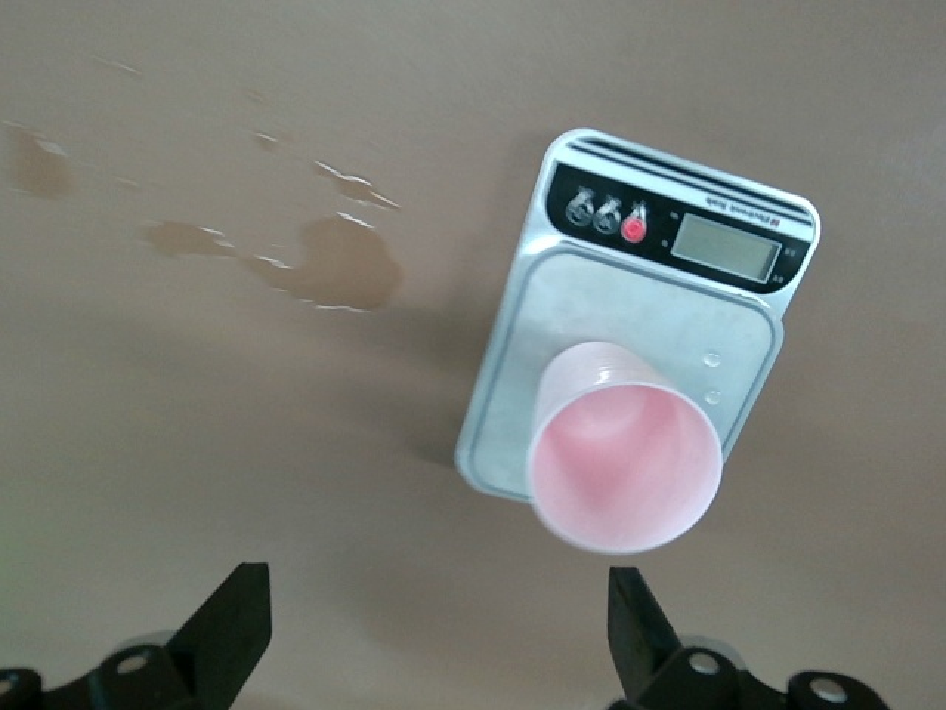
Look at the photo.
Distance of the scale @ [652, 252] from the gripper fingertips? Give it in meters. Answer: 0.200
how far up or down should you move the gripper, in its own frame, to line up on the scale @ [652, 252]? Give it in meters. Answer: 0.106 up
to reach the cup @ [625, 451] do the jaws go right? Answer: Yes.
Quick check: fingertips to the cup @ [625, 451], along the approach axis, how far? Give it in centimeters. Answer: 12.9
